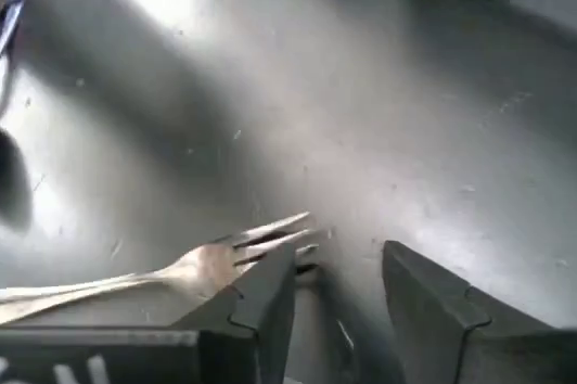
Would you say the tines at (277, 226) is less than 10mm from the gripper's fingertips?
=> No
